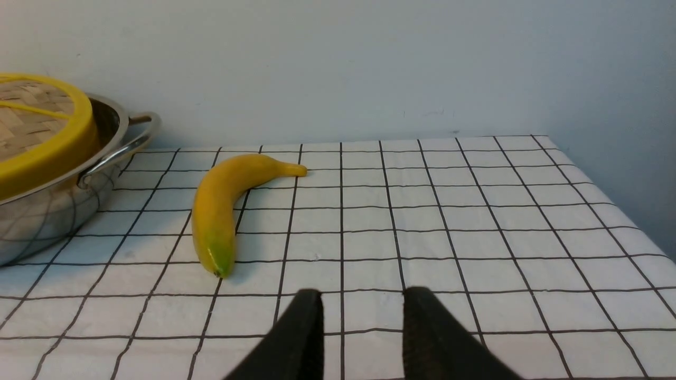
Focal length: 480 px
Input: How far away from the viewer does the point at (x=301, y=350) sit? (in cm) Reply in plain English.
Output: In this image, the depth of the point at (x=301, y=350) is roughly 8.6 cm.
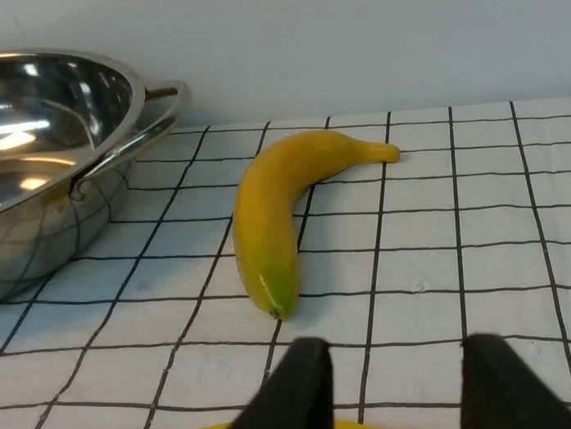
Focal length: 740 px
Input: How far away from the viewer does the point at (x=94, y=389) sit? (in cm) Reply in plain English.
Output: In this image, the depth of the point at (x=94, y=389) is roughly 36.3 cm.
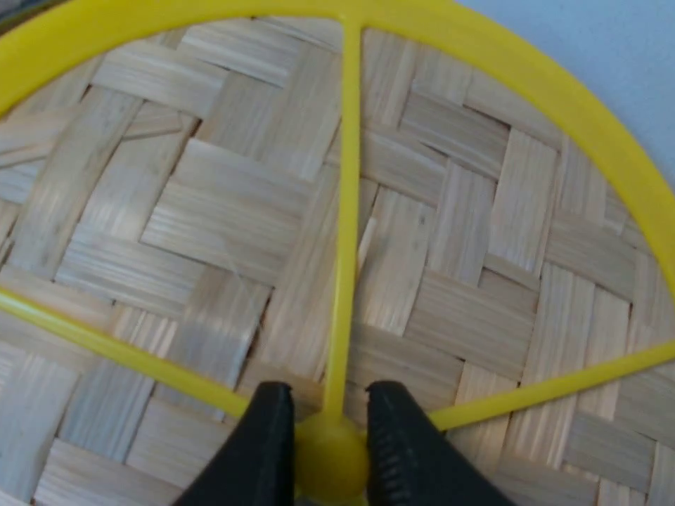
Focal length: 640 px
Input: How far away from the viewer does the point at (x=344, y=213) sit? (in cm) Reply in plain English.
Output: In this image, the depth of the point at (x=344, y=213) is roughly 13.1 cm.
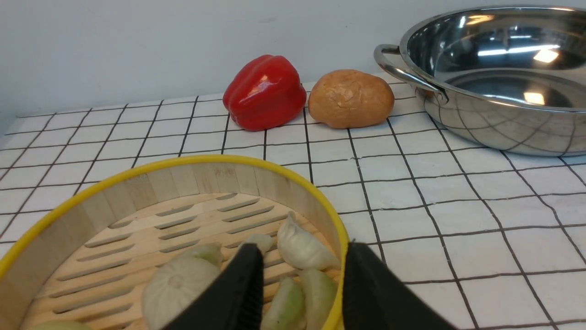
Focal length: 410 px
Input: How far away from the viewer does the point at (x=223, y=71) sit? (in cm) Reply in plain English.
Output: In this image, the depth of the point at (x=223, y=71) is roughly 54.9 cm.
